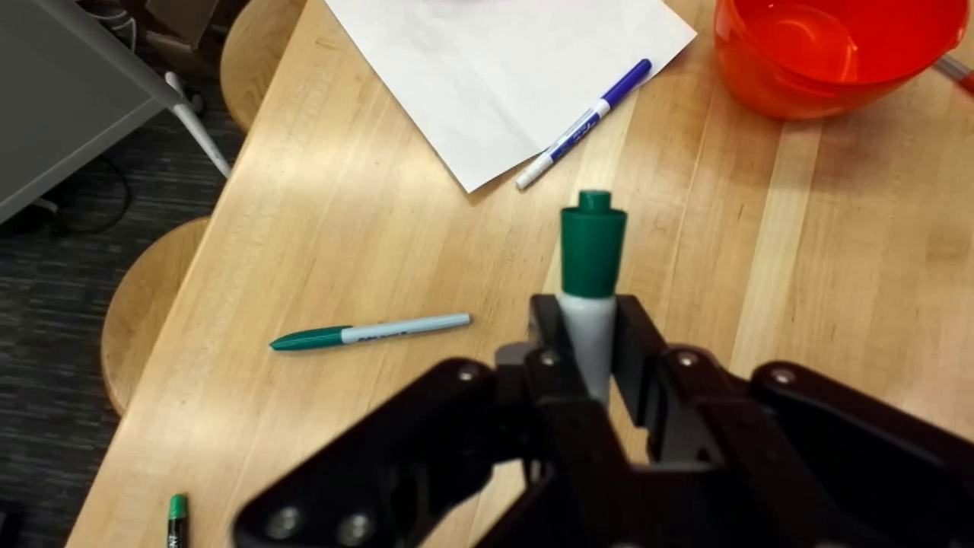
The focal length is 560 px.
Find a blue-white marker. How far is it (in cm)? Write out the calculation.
Pixel: (637, 74)
Edge pixels: (517, 187), (650, 63)
Span in the image = √((650 − 517)² + (187 − 63)²) = 182 px
True span ≈ 13.8 cm
Distance from the camera = focal length × true span / span in the image = 560 × 13.8 / 182 = 42.5 cm
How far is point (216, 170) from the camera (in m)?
1.672
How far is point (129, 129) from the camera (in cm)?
135.5
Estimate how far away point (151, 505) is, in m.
0.385
